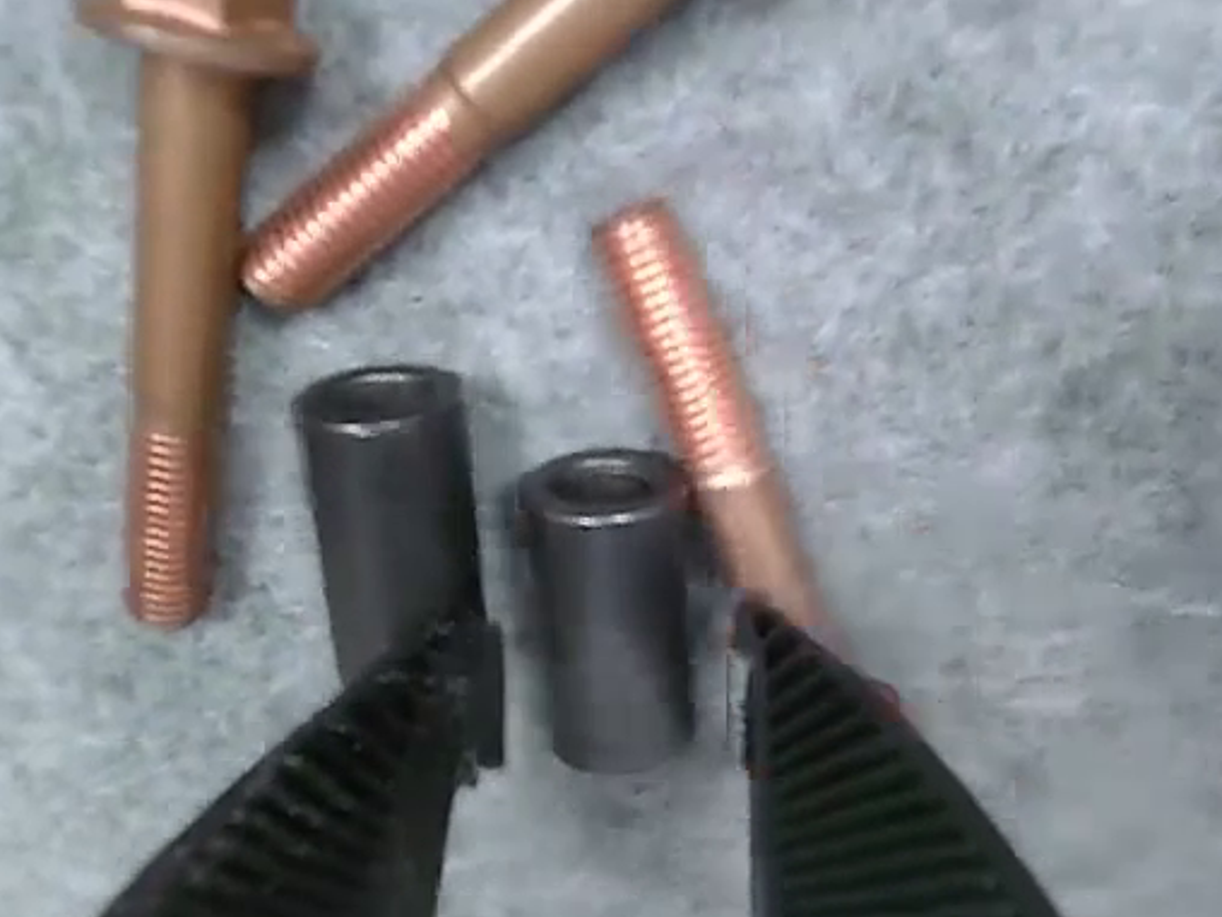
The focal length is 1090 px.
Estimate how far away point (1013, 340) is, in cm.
11.0
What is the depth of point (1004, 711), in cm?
13.1
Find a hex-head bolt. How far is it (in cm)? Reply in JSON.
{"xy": [184, 297], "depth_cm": 10.6}
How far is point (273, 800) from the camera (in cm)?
9.8
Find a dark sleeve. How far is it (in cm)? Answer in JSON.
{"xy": [612, 595], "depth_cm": 11.3}
